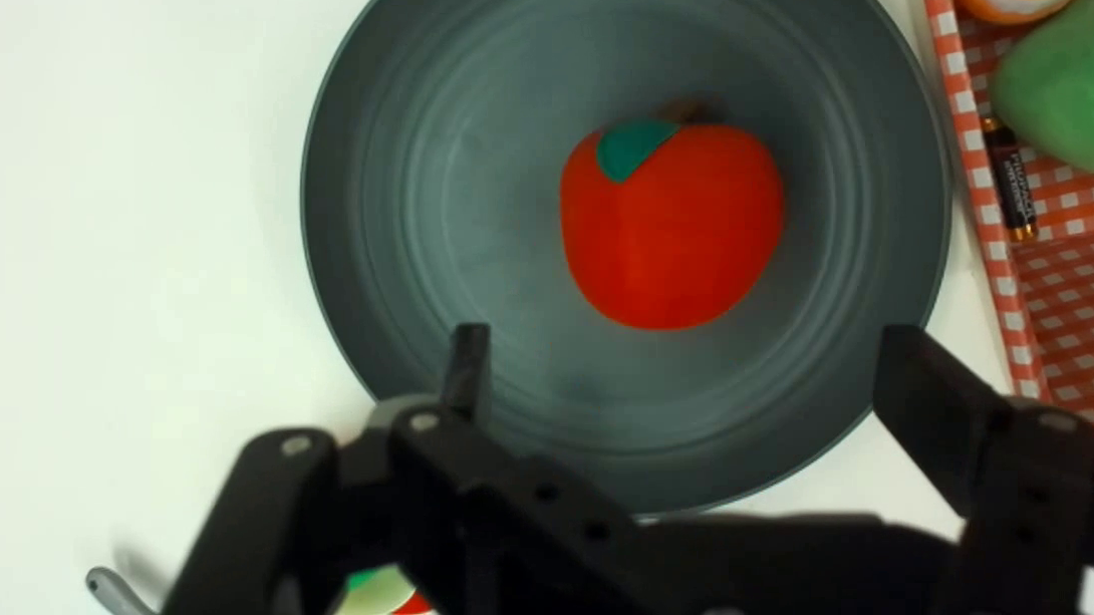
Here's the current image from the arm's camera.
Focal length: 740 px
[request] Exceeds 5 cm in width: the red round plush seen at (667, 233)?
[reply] Yep.
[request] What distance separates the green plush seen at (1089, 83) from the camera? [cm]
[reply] 22.9 cm.
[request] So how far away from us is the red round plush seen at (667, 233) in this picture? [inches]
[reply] 9.6 in.
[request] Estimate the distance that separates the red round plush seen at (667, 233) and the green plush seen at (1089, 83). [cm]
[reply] 13.7 cm.
